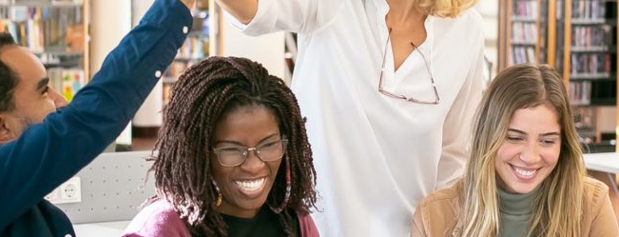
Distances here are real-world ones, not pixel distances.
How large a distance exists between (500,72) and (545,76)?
0.40 ft

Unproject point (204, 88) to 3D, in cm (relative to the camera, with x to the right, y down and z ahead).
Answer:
(-19, -5, 197)

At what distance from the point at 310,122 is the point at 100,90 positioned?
2.57 ft

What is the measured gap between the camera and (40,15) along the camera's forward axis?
9.09 m

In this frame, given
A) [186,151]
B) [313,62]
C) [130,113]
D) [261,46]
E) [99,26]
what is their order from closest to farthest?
1. [130,113]
2. [186,151]
3. [313,62]
4. [261,46]
5. [99,26]

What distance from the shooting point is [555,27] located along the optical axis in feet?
34.3

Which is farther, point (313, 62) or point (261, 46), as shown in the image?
point (261, 46)

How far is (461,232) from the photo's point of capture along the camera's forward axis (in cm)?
222

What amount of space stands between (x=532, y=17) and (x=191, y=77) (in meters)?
10.2

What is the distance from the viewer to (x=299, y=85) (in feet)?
7.64

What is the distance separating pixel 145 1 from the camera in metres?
11.5

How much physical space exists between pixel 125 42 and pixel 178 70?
37.8ft

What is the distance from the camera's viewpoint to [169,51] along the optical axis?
1643 millimetres

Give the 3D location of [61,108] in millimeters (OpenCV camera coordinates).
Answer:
(-365, -16, 1634)

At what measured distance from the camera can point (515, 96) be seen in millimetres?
2302

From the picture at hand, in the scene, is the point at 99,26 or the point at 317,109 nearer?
the point at 317,109

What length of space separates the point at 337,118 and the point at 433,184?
0.87 ft

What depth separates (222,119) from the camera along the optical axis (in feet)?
6.48

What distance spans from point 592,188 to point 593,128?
10.6m

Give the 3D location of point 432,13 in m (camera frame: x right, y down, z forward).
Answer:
(0.26, -0.22, 2.33)

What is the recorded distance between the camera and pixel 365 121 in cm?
224

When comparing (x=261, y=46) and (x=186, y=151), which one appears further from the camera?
(x=261, y=46)

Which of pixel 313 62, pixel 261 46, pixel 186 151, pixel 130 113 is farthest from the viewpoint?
pixel 261 46
